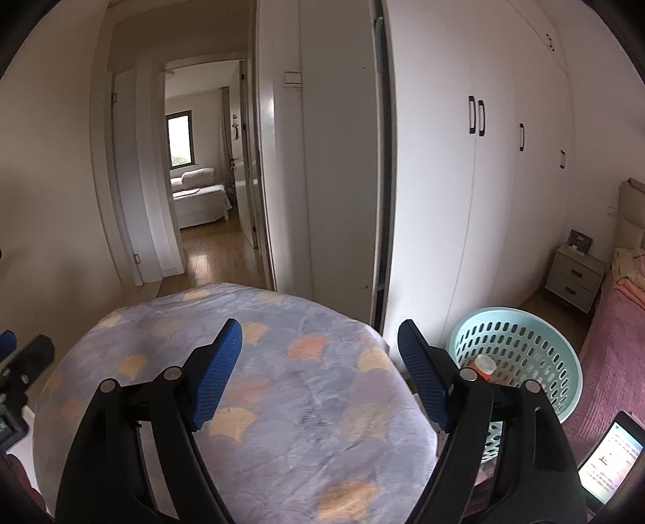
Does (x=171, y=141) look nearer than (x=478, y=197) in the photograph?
No

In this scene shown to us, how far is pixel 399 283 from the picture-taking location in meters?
0.66

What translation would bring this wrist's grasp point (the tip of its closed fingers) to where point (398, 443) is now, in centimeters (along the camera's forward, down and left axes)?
(6.2, 14.4, -7.5)

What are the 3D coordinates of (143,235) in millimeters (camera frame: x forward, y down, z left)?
(1839, -243, 1631)

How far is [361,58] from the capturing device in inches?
18.15

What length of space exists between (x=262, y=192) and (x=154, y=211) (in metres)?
1.50

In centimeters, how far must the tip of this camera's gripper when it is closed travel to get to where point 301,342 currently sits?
21.2

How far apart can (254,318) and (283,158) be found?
79.9 centimetres

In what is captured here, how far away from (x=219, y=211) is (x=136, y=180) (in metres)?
1.83

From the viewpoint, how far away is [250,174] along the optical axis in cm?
212.3

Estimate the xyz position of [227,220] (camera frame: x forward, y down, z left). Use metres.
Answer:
(3.539, -0.627, 1.437)

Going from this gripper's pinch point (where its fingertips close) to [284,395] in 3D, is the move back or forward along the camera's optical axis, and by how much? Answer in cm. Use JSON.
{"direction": "forward", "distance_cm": 12.4}

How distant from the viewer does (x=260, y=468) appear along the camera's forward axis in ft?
0.56

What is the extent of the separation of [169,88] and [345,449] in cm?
499.7

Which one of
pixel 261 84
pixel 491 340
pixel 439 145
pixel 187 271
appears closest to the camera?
pixel 491 340

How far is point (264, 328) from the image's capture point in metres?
0.35

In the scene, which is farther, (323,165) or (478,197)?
(323,165)

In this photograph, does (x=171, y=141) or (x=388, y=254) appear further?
(x=171, y=141)

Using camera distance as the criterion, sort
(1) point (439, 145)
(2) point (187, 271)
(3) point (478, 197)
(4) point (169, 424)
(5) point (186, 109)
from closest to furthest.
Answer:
1. (4) point (169, 424)
2. (1) point (439, 145)
3. (3) point (478, 197)
4. (2) point (187, 271)
5. (5) point (186, 109)

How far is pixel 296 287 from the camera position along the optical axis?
1.25m

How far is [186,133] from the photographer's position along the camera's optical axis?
3.86 meters

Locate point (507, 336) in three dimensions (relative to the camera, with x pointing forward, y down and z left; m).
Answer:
(0.376, 0.148, -0.368)

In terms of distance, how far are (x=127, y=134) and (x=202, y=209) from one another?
1936 mm

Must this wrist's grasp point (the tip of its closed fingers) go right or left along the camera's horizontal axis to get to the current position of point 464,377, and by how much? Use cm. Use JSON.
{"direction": "right", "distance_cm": 4.7}

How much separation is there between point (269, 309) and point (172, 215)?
216.3cm

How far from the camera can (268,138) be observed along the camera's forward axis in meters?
0.91

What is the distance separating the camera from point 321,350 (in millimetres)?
313
